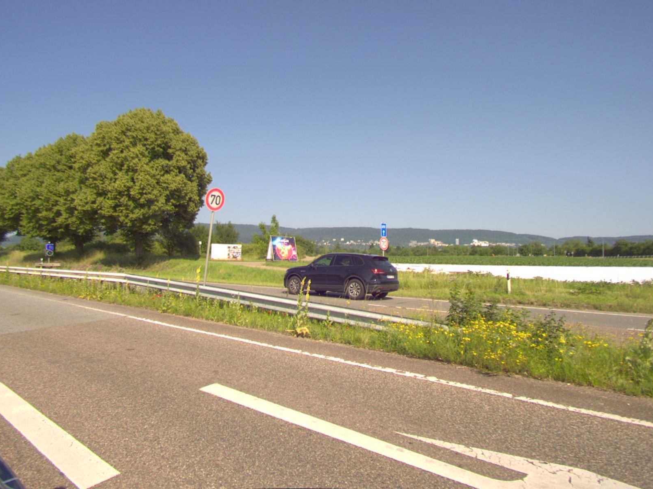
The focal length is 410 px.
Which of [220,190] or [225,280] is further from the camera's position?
[225,280]

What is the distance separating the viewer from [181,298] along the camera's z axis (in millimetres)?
10166

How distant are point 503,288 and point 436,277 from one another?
11.0 ft

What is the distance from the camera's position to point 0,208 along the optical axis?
51.0 m

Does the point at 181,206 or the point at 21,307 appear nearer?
the point at 21,307

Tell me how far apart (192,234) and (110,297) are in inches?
1692

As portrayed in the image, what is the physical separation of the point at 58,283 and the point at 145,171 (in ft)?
76.8

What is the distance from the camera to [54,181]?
155 feet

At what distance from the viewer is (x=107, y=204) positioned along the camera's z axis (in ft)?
116

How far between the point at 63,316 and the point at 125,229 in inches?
1455

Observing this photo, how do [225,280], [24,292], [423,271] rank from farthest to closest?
[225,280] → [24,292] → [423,271]

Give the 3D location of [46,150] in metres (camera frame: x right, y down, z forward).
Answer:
(-41.49, -13.52, 57.68)

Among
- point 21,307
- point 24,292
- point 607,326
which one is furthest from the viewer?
point 24,292

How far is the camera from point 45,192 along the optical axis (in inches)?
1790

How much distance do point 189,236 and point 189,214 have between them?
13.5 meters

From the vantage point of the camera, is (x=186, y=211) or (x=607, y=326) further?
(x=186, y=211)

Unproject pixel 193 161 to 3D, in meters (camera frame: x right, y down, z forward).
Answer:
(-13.72, -8.37, 41.17)

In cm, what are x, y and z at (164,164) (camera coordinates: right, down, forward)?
(-1597, -763, 3910)

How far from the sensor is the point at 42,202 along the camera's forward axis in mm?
48635

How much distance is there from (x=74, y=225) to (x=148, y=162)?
10.6 meters

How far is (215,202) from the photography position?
1049 centimetres

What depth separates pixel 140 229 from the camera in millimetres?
36723

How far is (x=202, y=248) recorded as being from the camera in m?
56.7
